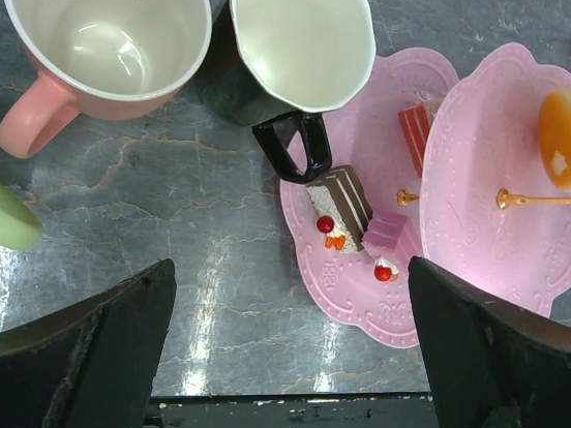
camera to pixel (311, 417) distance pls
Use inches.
13.3
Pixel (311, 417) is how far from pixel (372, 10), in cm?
35.8
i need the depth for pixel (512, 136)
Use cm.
27.7
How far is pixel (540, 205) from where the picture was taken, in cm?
30.3
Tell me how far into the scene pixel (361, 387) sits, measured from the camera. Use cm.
36.3
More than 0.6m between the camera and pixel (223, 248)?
No.
